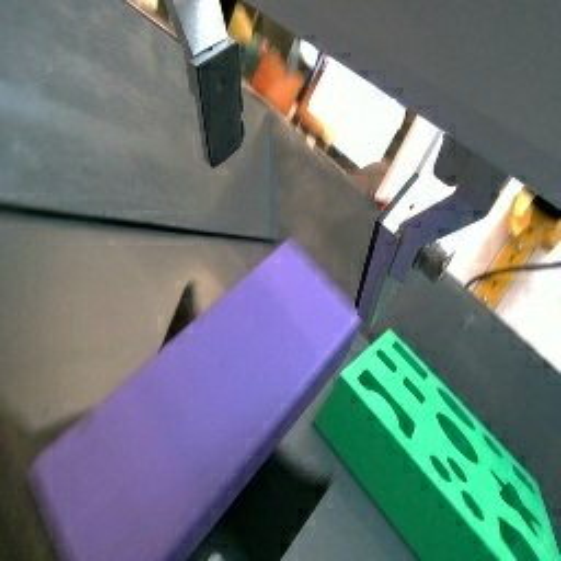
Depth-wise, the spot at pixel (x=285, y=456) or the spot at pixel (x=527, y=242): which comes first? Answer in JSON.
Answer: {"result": "spot at pixel (x=285, y=456)"}
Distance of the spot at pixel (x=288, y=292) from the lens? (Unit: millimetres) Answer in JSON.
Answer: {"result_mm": 190}
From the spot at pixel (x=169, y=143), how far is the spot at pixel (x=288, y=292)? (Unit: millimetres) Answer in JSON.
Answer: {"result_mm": 318}
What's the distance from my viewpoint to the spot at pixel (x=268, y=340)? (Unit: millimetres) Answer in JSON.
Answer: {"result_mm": 174}
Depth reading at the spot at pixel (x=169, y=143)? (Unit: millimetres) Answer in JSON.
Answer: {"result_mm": 439}
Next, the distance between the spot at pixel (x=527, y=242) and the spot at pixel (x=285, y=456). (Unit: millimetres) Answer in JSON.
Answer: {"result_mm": 540}
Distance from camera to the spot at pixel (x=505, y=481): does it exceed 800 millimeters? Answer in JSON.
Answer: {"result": false}
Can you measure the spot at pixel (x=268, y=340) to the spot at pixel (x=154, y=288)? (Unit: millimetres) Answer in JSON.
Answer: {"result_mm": 194}
